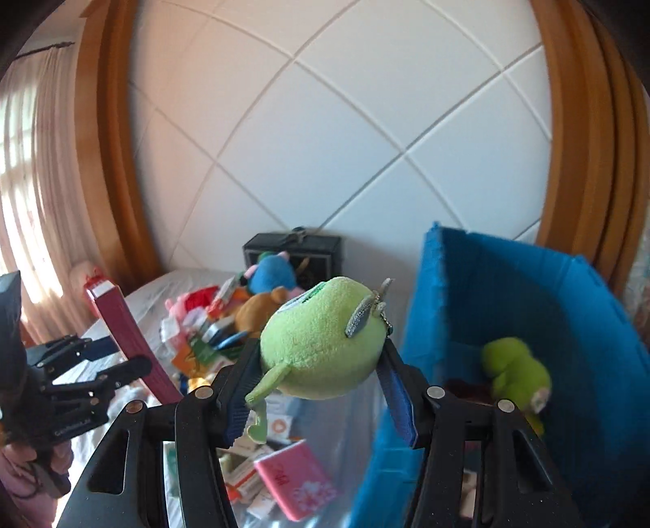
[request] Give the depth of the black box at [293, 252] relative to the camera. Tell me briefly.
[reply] It's roughly 72.7 cm from the lens.
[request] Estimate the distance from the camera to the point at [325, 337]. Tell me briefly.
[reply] It's roughly 9.9 cm from the lens.
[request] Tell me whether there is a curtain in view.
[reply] Yes, a light-coloured curtain hangs on the left.
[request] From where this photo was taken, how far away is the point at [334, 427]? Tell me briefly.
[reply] Looks like 44.3 cm.
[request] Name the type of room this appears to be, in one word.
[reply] Bedroom
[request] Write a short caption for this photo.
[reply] A gripper holds a green plush toy beside a blue bin and a pile of assorted items.
